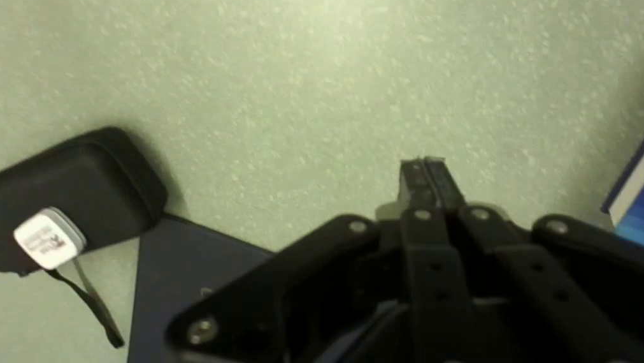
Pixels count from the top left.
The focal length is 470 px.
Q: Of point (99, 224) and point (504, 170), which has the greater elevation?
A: point (99, 224)
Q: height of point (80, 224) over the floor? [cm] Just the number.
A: 5.9
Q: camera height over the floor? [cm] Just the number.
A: 33.5
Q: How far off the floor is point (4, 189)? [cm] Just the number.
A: 6.5
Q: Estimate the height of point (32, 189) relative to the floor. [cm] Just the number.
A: 6.3
